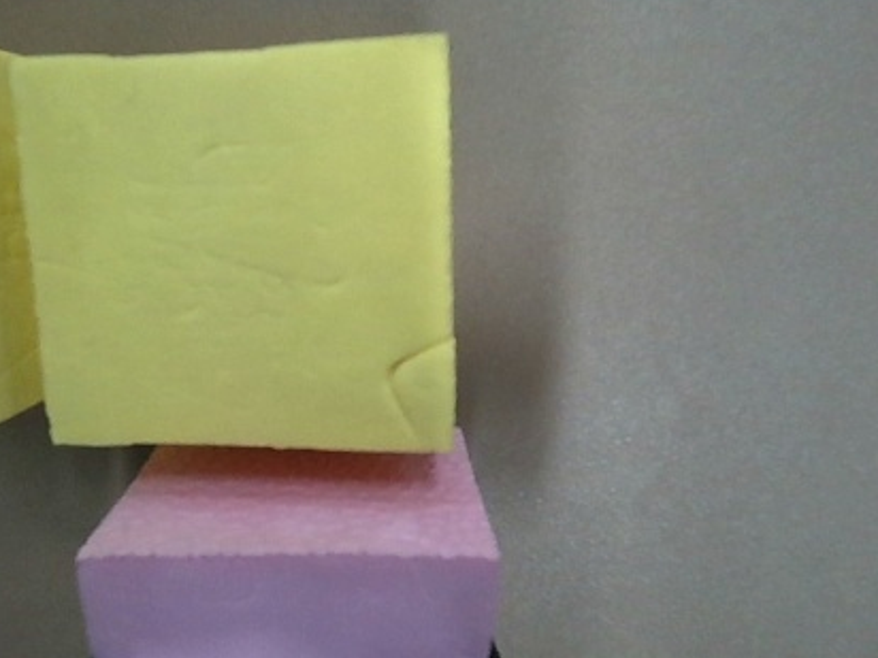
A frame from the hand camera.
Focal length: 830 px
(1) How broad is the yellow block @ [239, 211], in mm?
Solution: 61 mm
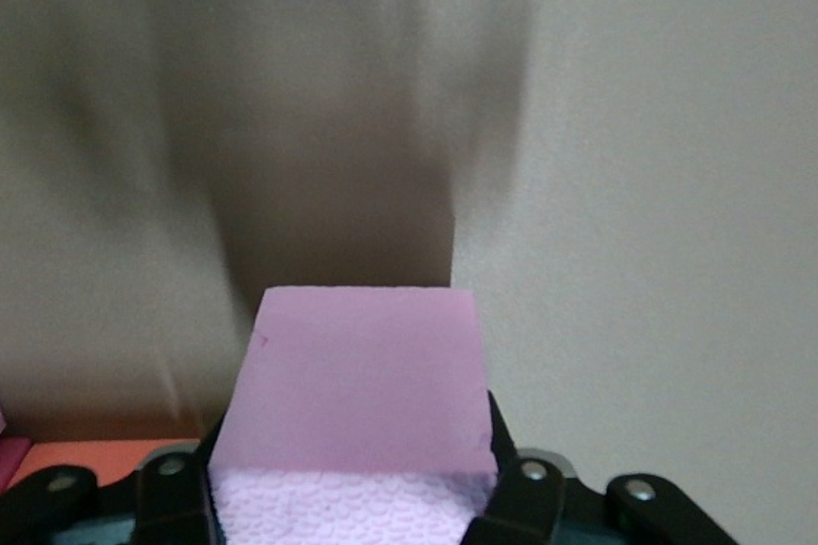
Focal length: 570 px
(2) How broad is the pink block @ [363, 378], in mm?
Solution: 57 mm
